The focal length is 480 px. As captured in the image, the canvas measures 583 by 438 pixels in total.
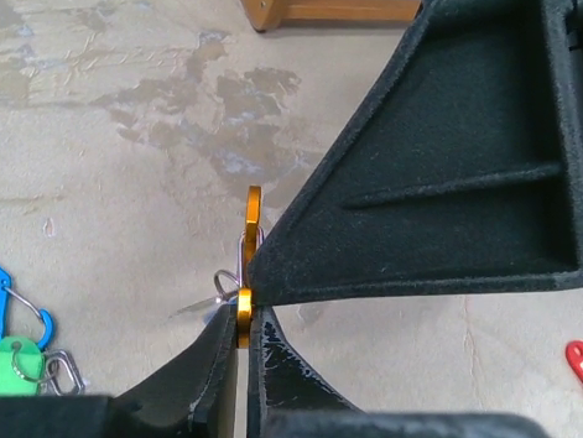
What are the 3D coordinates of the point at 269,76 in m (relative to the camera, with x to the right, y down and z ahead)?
(-0.015, -0.093, 0.317)

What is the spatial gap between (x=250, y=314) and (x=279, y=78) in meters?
0.225

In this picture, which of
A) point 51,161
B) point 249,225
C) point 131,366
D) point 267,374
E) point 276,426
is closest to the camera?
point 276,426

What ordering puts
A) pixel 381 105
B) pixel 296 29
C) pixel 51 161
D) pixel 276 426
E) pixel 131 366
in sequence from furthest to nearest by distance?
pixel 296 29 → pixel 51 161 → pixel 131 366 → pixel 381 105 → pixel 276 426

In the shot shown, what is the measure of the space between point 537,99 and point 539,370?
0.222 meters

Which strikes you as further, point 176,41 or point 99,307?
point 176,41

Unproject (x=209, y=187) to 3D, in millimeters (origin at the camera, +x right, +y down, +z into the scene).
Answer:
(-45, -17, 262)

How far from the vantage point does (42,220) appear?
22.2 centimetres

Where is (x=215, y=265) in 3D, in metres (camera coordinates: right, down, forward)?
(-0.038, 0.023, 0.240)

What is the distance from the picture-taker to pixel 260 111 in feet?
0.984

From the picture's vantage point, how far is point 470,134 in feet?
0.359

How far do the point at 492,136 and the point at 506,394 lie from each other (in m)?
0.200

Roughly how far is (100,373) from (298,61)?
0.775 feet

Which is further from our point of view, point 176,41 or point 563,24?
point 176,41

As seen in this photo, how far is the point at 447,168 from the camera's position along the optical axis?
11.2 centimetres

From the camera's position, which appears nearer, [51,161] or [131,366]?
[131,366]

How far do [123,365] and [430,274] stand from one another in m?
0.146

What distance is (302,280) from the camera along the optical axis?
0.412ft

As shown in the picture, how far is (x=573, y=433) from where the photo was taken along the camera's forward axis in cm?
26.0

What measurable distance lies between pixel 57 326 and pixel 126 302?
31mm

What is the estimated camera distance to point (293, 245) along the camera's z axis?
12.5 cm

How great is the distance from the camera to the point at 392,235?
0.386 feet

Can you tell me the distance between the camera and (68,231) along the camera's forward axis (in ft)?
0.734
